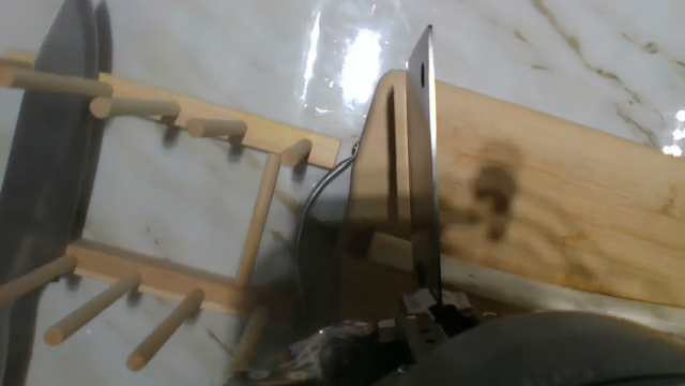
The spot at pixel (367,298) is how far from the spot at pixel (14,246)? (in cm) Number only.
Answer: 21.8
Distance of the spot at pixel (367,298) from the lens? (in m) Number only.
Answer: 0.322
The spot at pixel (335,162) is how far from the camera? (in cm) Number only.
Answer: 31.2
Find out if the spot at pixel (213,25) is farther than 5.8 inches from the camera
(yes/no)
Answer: yes
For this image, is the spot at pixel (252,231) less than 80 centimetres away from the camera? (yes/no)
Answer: yes
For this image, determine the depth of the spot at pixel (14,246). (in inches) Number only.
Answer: 11.4
